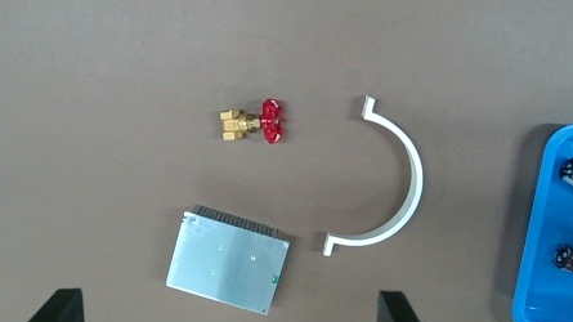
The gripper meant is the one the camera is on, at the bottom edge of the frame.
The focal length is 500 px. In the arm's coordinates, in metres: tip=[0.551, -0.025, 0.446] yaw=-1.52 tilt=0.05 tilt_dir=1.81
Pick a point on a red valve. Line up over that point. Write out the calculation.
Red valve: at (273, 111)
Spot straight below the gripper: (273, 143)
Gap right in the picture: about 0.002 m
Gap up in the picture: about 0.042 m
Picture right, in the arm's axes = (cos(yaw), sin(yaw)) = (cos(-1.52), sin(-1.52)) = (0.051, -0.999)
Picture up, in the arm's axes = (-sin(yaw), cos(yaw)) = (0.999, 0.051)
Move = gap right * picture right + gap up * picture up = 0.002 * (0.051, -0.999) + 0.042 * (0.999, 0.051) = (0.042, 0.000) m
Target = tip + move = (0.551, -0.025) + (0.042, 0.000) = (0.593, -0.025) m
Length of the move = sqrt(0.042^2 + 0.000^2) = 0.042 m
Lined up before the move (within 0.02 m)? 0.042 >= 0.02, so no
